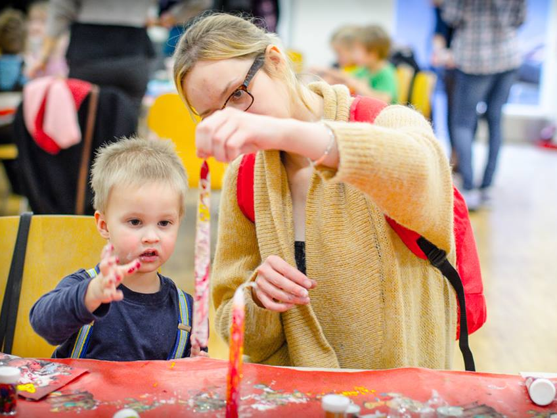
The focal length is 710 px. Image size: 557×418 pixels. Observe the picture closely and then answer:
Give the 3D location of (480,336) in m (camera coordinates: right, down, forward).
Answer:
(0.80, 0.50, 2.77)

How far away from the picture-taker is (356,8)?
8.54 meters

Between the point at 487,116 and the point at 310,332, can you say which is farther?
the point at 487,116

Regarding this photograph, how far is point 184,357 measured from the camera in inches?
50.0

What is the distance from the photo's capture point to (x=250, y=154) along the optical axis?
139 centimetres

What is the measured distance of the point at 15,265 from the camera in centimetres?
140

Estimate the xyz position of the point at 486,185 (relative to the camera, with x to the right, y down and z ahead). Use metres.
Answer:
(1.54, -0.17, 5.19)

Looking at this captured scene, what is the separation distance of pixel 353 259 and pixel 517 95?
9.20 m

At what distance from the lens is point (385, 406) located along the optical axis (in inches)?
37.9

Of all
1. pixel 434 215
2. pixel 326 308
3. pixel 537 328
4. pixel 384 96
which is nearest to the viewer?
pixel 434 215

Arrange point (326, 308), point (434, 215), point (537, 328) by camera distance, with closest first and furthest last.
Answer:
point (434, 215) < point (326, 308) < point (537, 328)

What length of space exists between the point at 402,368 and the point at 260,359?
0.41 meters

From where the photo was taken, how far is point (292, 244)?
4.42 feet

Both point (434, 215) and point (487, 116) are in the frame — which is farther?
point (487, 116)

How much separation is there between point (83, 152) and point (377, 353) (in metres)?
2.12

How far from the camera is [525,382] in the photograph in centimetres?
103

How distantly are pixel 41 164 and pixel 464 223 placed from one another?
2.26 meters

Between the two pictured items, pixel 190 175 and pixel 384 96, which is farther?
pixel 384 96

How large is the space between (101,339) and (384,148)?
60cm

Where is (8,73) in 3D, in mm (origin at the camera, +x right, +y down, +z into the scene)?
(-1641, -822, 4330)

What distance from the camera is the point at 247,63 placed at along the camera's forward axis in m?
1.25

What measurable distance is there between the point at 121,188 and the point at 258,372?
1.36 feet

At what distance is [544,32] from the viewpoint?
9005mm
